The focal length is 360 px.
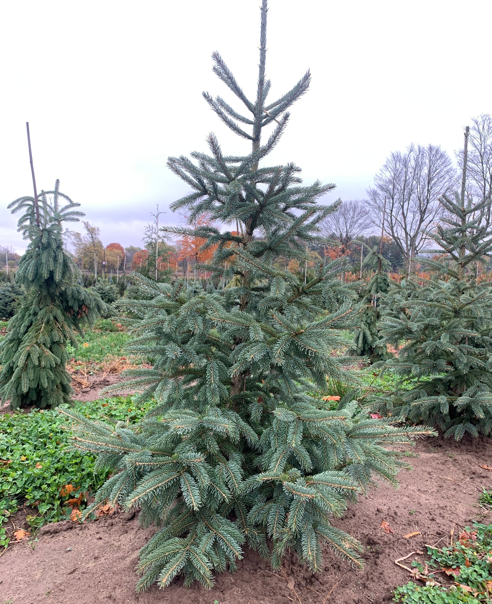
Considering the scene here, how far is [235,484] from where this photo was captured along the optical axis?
2047mm

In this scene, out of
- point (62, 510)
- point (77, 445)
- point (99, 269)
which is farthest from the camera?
point (99, 269)

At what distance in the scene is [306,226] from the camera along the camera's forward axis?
8.55 ft

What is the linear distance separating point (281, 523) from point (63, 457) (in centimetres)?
242

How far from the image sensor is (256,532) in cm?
225

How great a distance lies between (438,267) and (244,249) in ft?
11.3

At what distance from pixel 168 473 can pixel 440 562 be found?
194cm

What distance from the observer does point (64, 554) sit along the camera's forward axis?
8.21ft

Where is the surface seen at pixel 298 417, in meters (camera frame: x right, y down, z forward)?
(0.31, 0.68, 2.14)

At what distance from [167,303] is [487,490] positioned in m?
3.34

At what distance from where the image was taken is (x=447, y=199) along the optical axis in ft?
15.6

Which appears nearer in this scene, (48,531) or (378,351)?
(48,531)

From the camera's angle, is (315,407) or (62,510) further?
(62,510)

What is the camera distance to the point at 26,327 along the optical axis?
17.8ft

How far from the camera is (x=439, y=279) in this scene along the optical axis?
548cm

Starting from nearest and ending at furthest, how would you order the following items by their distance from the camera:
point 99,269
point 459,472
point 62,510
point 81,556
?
point 81,556
point 62,510
point 459,472
point 99,269

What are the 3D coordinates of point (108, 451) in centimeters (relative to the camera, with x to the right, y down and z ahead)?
(-80, 87, 212)

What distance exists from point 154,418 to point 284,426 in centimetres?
136

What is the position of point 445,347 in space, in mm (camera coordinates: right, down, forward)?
(2193, 499, 3988)

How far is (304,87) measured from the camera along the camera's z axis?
255cm

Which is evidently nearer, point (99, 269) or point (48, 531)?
point (48, 531)

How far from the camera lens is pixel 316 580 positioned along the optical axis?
2.27m

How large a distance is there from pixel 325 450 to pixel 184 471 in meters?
0.85
